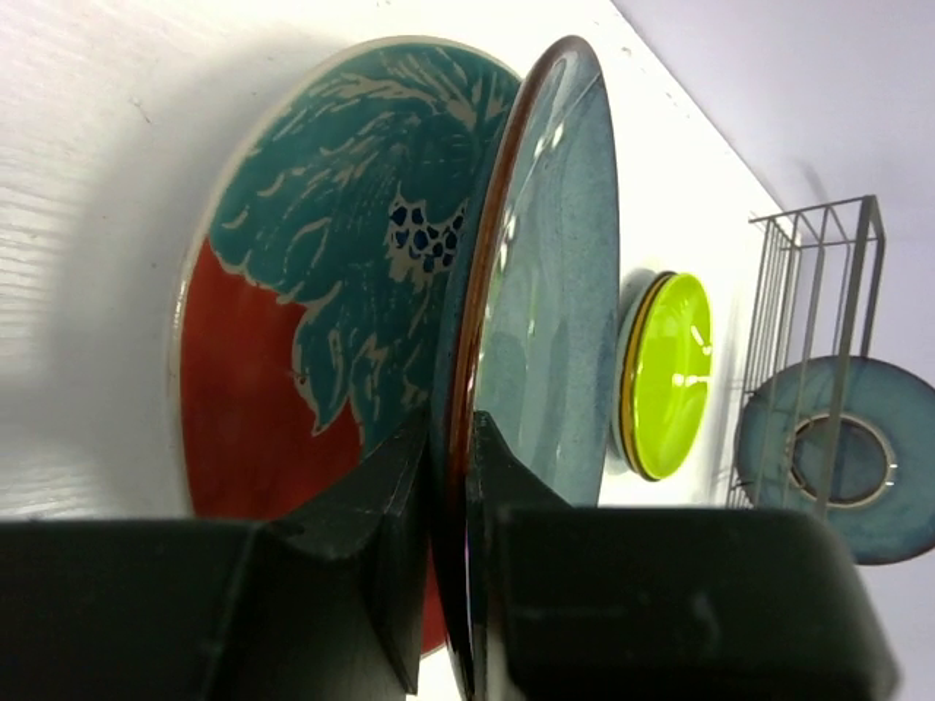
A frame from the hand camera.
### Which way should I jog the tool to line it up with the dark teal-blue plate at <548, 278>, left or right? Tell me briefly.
Right, I think.

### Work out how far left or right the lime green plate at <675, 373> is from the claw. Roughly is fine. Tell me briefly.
Something like 16 cm right.

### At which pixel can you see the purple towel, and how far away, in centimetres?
I can't see the purple towel here.

